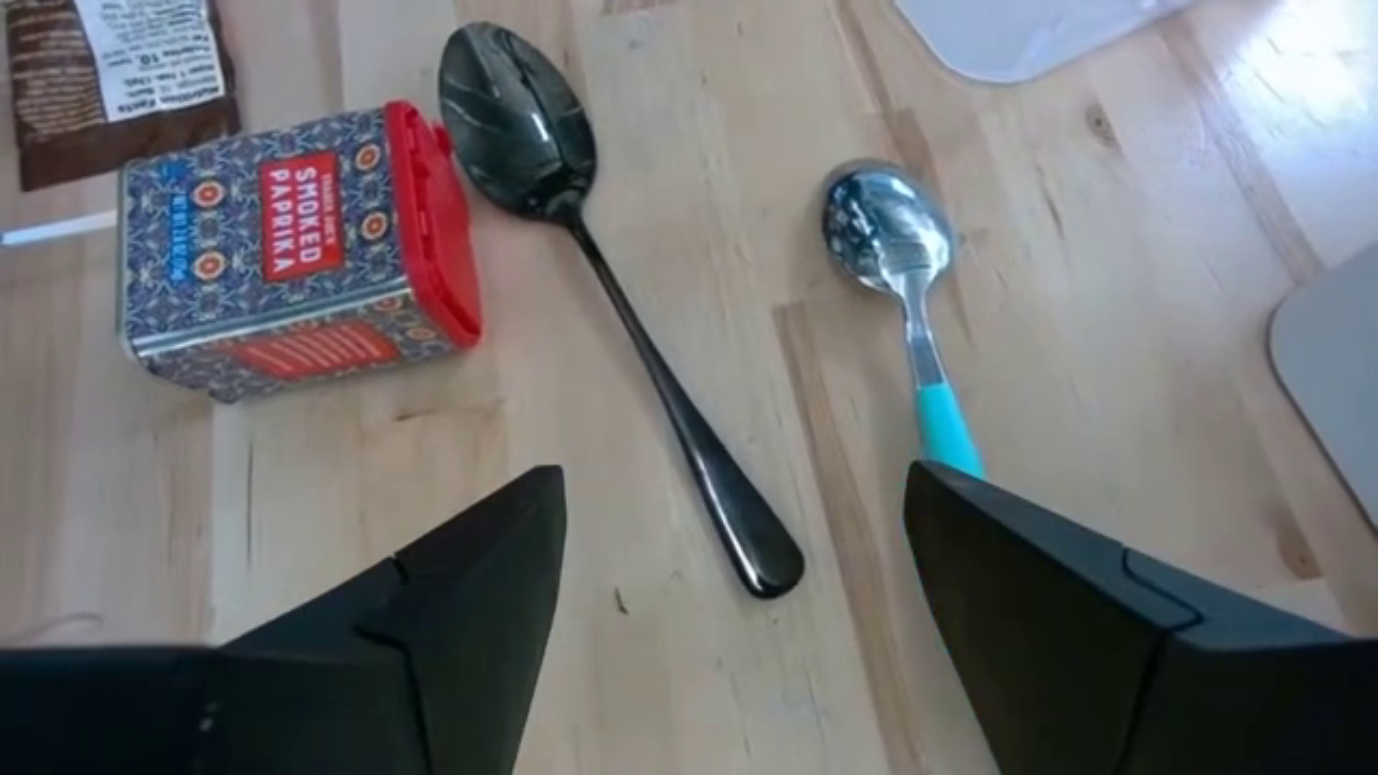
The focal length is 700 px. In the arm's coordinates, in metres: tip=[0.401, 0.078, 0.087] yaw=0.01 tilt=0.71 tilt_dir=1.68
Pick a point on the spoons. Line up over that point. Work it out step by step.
Spoons: at (616, 302)
Where the gripper would land: (752, 560)
Offset right in the picture ~ -0.040 m
Offset up in the picture ~ 0.078 m
Picture right, in the arm's axes = (cos(yaw), sin(yaw)) = (cos(0.01), sin(0.01)) = (1.000, 0.010)
Picture up, in the arm's axes = (-sin(yaw), cos(yaw)) = (-0.010, 1.000)
Move = offset right * picture right + offset up * picture up = -0.040 * (1.000, 0.010) + 0.078 * (-0.010, 1.000) = (-0.041, 0.078) m
New position = tip + move = (0.401, 0.078) + (-0.041, 0.078) = (0.360, 0.156) m
Distance to move = sqrt((-0.041)**2 + 0.078**2) = 0.088 m
Lined up already (within 0.02 m)? 0.088 >= 0.02, so no
